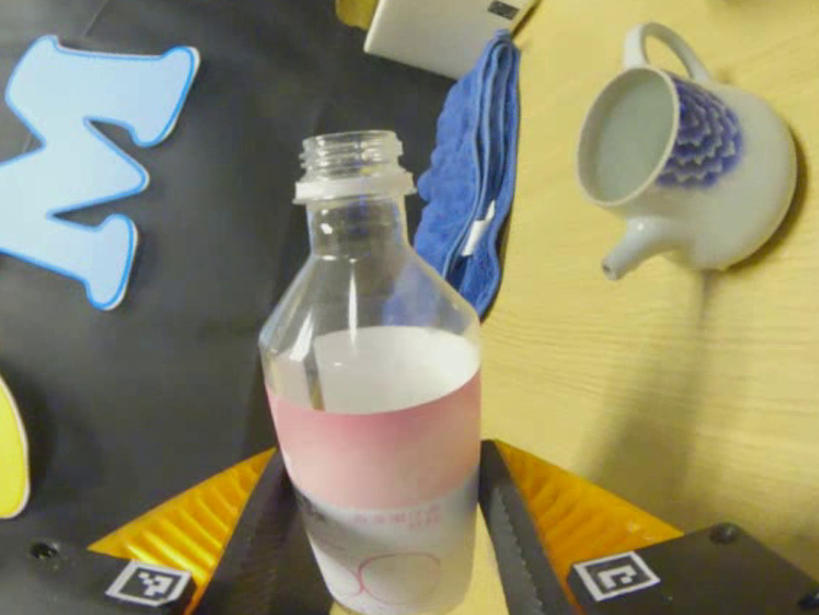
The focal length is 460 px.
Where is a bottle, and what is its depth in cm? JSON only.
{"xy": [374, 329], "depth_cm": 10.4}
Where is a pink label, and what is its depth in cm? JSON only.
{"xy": [380, 460], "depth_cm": 10.1}
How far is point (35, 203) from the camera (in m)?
0.482
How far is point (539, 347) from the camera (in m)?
0.307
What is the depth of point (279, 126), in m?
0.546
